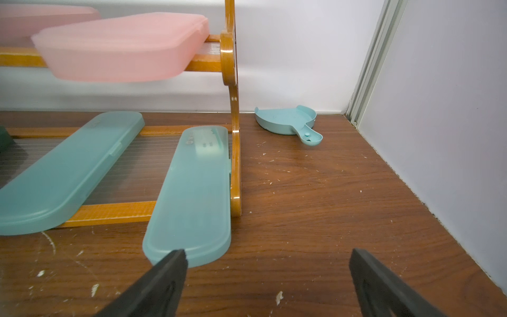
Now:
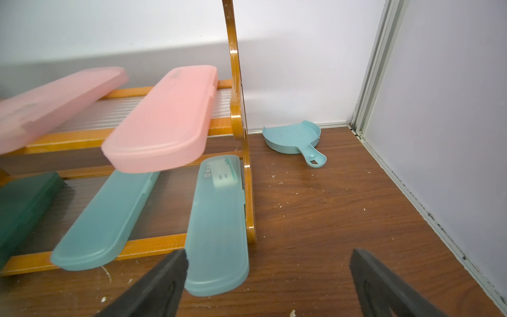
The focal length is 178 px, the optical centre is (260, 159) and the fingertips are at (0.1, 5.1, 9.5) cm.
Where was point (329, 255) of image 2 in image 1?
[323, 234]
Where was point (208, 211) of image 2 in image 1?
[186, 179]
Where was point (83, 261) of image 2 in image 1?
[16, 222]
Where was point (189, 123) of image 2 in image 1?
[166, 34]
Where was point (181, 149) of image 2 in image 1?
[149, 52]
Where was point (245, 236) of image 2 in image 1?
[229, 206]
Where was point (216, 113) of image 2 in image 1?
[203, 53]
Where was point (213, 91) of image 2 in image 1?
[201, 31]
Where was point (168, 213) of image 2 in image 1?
[138, 180]
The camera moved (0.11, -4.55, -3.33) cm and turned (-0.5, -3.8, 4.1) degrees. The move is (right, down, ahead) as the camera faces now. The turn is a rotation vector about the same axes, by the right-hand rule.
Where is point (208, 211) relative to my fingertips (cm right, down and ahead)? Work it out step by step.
Match in image 1: (186, 179)
Lens distortion: small
With the camera's turn undone = (186, 179) rotated by (0.5, 3.8, -4.1) degrees = (201, 182)
Parallax in y = 182 − 211 = -29 px
Pixels from centre = 182 − 159 = 23 px
Depth = (focal length × move down − pixels from centre × move ahead) ÷ parallax = (178 × (-4.55) − 23 × (-3.33)) ÷ (-29) = (-809.9 − (-76.59)) ÷ (-29) = -733.31 ÷ (-29) = 25.3 cm
Right of the camera ≈ -7.4 cm
Down from the camera ≈ 7.0 cm
From the fingertips = (right, down, depth) − fingertips = (-7.4, 7.0, 25.3) − (0.1, 5.1, 9.5) = (-7.5, 1.9, 15.8) cm
Between the fingers? no
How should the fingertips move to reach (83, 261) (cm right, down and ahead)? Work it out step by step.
Match in image 1: (16, 222)
Lens distortion: small
With the camera's turn undone = (16, 222) rotated by (0.5, 3.8, -4.1) degrees = (52, 231)
Parallax in x = 52 − 83 = -31 px
Pixels from centre = 52 − 260 = -208 px
Depth = (focal length × move right − pixels from centre × move ahead) ÷ parallax = (178 × 0.11 − (-208) × (-3.33)) ÷ (-31) = (19.58 − 692.64) ÷ (-31) = -673.06 ÷ (-31) = 21.7 cm
Right of the camera ≈ -21.7 cm
Down from the camera ≈ 11.7 cm
From the fingertips = (right, down, depth) − fingertips = (-21.7, 11.7, 21.7) − (0.1, 5.1, 9.5) = (-21.8, 6.6, 12.2) cm
Between the fingers? no
